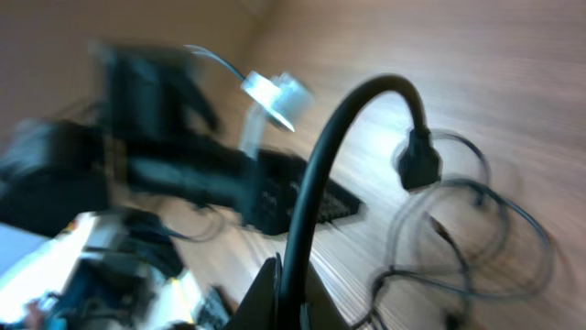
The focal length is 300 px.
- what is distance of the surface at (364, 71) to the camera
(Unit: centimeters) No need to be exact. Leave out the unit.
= 55
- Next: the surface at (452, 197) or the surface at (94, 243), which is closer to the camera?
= surface at (452, 197)
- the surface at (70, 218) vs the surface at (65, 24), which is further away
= surface at (65, 24)
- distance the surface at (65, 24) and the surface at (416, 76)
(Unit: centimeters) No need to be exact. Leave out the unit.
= 74
